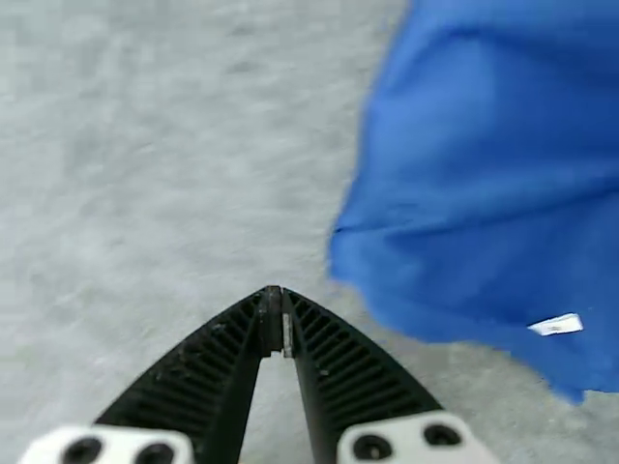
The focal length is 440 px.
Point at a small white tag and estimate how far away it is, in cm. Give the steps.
Pixel: (554, 327)
Opposite edges: (532, 330), (581, 321)
Span in the image = sqrt((581 - 532)^2 + (330 - 321)^2) = 50 px
Actual span: about 2.4 cm
Depth = focal length * actual span / span in the image = 440 * 2.4 / 50 = 21.1 cm
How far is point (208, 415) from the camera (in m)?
0.08
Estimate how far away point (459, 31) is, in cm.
17.3
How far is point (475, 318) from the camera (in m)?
0.21
